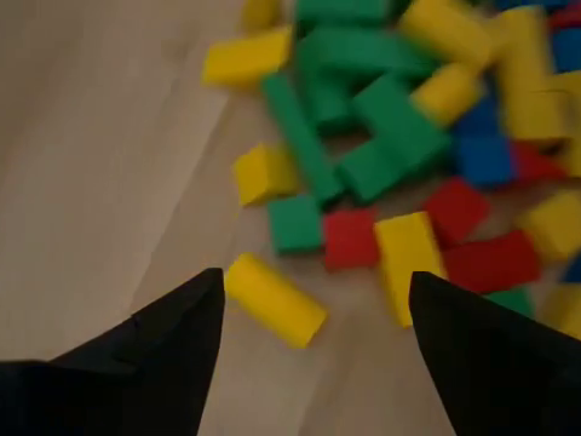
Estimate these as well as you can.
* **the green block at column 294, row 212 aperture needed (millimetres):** 30
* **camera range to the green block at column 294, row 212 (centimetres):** 23
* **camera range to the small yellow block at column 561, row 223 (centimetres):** 22
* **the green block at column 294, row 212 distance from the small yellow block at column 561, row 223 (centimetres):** 15
